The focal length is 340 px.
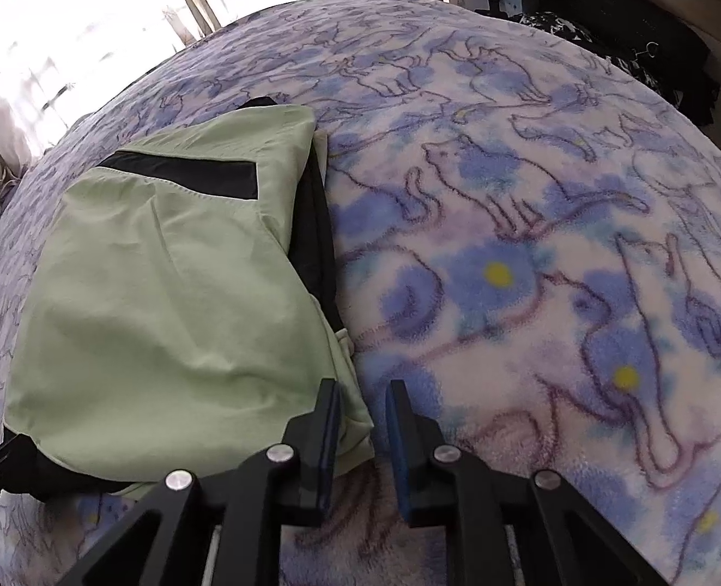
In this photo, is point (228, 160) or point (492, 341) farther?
point (228, 160)

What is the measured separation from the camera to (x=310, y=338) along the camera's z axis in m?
0.126

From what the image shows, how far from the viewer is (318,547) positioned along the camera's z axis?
0.100 metres

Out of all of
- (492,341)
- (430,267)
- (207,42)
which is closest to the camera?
(492,341)

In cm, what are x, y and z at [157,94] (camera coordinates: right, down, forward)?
(-38.6, -38.3, 46.6)

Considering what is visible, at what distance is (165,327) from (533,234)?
186 mm

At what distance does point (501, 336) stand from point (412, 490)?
82 millimetres

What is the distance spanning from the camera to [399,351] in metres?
0.140

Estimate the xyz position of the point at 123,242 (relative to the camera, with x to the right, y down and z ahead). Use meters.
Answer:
(-0.154, -0.034, 0.176)

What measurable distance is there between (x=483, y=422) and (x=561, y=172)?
0.159 meters

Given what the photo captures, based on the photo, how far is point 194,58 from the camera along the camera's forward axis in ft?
2.030

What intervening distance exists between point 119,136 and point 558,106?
657 mm

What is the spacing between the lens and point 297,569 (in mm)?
94

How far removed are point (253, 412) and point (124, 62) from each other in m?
1.417

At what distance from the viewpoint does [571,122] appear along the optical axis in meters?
0.200

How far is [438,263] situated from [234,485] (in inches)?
5.11

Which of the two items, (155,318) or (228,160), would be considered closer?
(155,318)

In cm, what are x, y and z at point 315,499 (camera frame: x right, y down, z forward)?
(-1.0, 4.7, 6.6)

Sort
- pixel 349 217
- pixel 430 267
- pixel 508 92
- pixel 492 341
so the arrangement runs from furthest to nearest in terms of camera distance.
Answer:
1. pixel 508 92
2. pixel 349 217
3. pixel 430 267
4. pixel 492 341

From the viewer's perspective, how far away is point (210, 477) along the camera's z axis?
69 millimetres

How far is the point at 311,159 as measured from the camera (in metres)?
0.211

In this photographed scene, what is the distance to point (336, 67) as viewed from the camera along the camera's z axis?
33.4 cm

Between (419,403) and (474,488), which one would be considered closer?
(474,488)
